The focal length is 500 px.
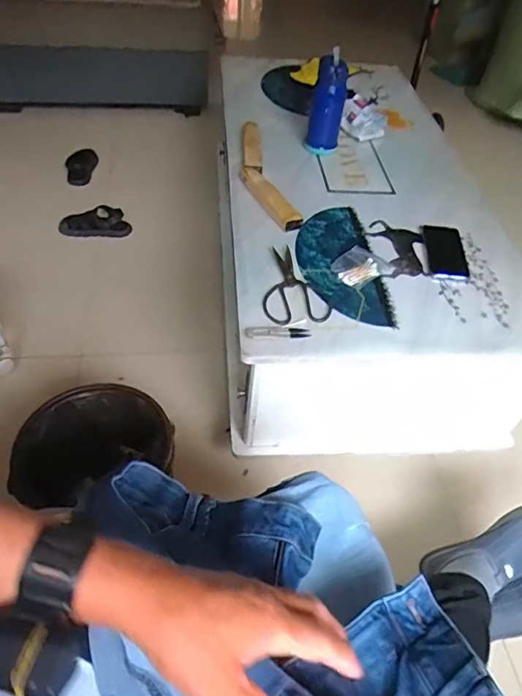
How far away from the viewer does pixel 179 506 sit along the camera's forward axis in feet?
1.75

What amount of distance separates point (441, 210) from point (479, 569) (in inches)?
29.01

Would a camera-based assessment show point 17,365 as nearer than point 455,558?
No

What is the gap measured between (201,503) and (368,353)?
39.8 centimetres

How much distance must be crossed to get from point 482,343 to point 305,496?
19.29 inches

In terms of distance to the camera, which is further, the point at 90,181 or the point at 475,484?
the point at 90,181

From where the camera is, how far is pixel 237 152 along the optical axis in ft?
4.01

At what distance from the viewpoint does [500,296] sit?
0.93 meters

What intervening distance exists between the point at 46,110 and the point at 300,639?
8.001 feet

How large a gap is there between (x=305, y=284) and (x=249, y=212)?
0.23 meters

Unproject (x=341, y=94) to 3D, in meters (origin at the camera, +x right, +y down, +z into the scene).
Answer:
(0.188, -0.589, 1.162)

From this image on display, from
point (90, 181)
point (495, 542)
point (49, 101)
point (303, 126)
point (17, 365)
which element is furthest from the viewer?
point (49, 101)

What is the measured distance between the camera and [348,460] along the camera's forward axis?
3.394 feet

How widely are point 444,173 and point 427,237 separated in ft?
0.97

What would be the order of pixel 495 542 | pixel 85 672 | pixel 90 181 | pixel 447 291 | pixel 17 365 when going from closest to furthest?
pixel 85 672, pixel 495 542, pixel 447 291, pixel 17 365, pixel 90 181

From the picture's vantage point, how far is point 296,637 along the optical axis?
0.33m

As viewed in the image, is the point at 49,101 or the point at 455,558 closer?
the point at 455,558

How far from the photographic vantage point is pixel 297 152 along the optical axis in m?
1.22

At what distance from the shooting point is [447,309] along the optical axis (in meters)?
0.89

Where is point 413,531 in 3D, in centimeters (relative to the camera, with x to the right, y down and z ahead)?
(32.2, 38.8, 105.6)

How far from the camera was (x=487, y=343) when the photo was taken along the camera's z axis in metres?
0.85

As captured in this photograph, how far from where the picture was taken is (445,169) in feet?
4.08

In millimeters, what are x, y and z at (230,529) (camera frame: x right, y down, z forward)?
(-31, 183, 504)
